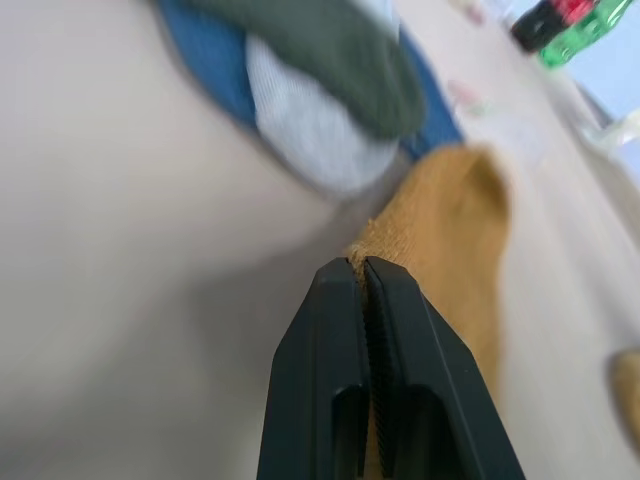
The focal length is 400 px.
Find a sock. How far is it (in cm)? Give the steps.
Location: (305, 124)
Opposite edges: (250, 84), (375, 179)
Apparent size = sqrt((375 - 250)^2 + (179 - 84)^2) = 157 px
Real size: about 5.9 cm
Distance = focal length * real size / apparent size = 400 * 5.9 / 157 = 15.0 cm
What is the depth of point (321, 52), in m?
0.148
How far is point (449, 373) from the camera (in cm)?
6.1
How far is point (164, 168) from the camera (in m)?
0.109
